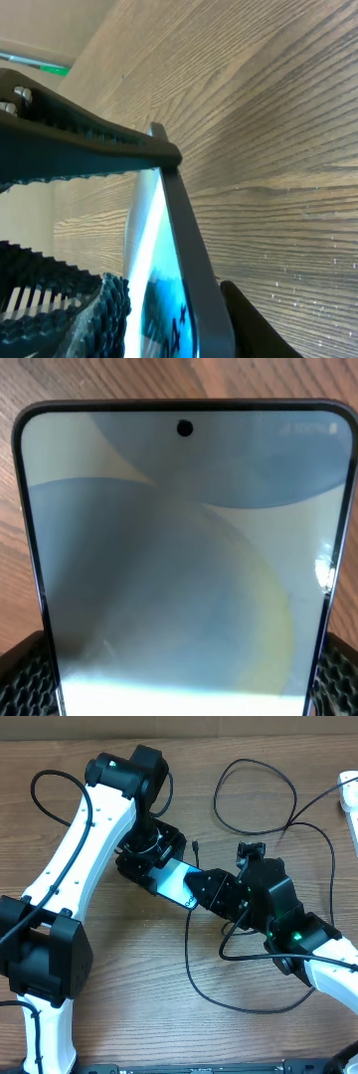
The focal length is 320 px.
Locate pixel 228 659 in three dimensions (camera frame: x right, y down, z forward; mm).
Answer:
(13, 33, 88)

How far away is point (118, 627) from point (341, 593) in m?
0.282

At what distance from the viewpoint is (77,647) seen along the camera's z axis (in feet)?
0.286

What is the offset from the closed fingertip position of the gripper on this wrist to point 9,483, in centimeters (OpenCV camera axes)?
(-11.1, -6.9, 11.8)

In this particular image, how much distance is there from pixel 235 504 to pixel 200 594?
2.4 centimetres

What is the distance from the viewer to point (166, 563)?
78 mm

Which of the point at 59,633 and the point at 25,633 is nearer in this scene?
the point at 59,633

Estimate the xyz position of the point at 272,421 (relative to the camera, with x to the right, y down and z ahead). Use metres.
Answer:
(0.020, -0.024, 0.068)

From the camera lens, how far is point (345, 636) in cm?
36.2

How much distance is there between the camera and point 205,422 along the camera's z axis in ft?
0.224

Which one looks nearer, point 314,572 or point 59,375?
point 314,572

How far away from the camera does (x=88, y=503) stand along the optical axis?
74mm

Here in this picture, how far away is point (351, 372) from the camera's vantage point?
0.172m

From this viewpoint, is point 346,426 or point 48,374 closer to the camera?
point 346,426

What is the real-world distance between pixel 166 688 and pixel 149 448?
0.218 feet

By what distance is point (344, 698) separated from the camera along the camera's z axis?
3.11 inches

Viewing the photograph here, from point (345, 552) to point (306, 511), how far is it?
22.4cm

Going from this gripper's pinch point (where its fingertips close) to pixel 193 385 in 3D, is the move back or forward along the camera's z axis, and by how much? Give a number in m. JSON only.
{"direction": "forward", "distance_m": 0.079}

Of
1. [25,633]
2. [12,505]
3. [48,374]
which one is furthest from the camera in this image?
[25,633]

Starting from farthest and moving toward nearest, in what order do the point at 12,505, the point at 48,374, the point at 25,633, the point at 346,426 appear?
1. the point at 25,633
2. the point at 12,505
3. the point at 48,374
4. the point at 346,426

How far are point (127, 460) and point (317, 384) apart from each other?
0.152m

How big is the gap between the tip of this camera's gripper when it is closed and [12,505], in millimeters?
183

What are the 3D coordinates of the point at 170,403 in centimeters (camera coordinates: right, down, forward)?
(-0.2, -2.8, 6.8)

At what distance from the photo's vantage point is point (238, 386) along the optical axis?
0.576 ft

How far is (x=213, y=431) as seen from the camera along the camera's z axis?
69 millimetres

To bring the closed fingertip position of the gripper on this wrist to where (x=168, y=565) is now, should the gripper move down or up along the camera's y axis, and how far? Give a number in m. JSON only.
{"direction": "up", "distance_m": 0.027}

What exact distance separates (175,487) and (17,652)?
54mm
